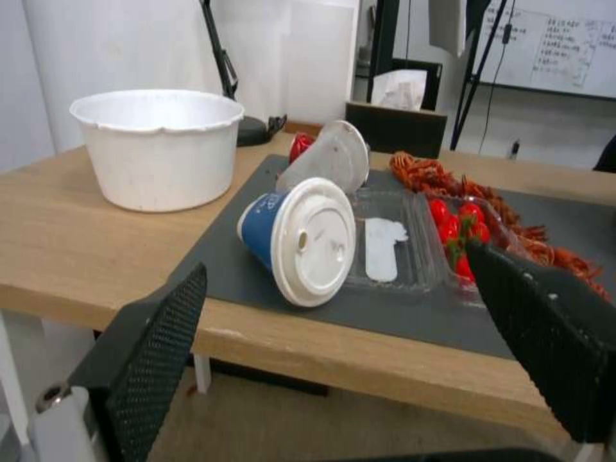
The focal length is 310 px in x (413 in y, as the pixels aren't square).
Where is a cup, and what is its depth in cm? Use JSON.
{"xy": [337, 158], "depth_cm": 42.7}
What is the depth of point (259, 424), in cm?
108.7
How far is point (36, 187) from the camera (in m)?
0.449
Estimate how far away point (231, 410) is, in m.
1.121
